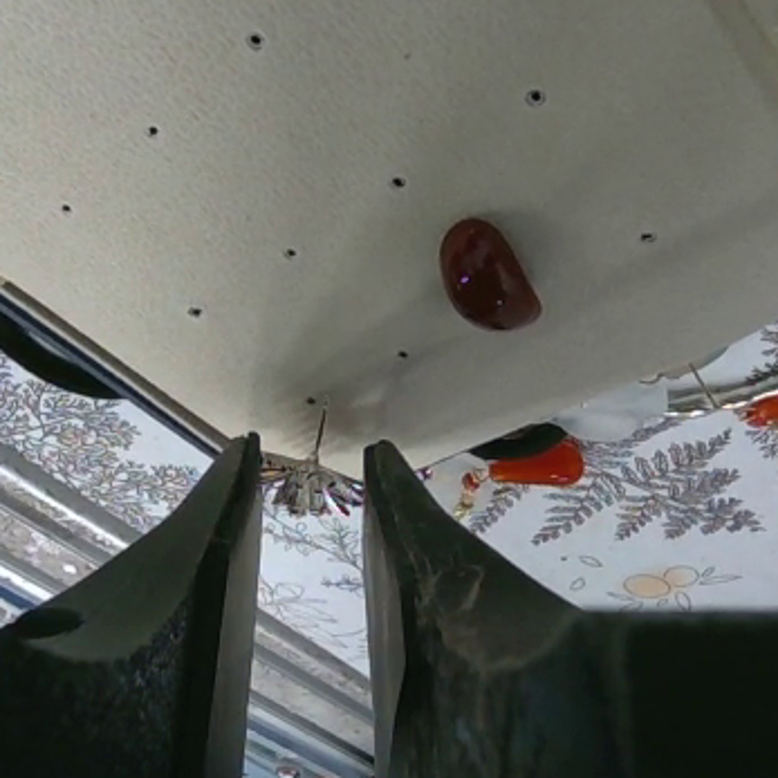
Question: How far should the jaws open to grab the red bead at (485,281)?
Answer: 1.0cm

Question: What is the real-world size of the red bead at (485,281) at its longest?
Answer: 1.6cm

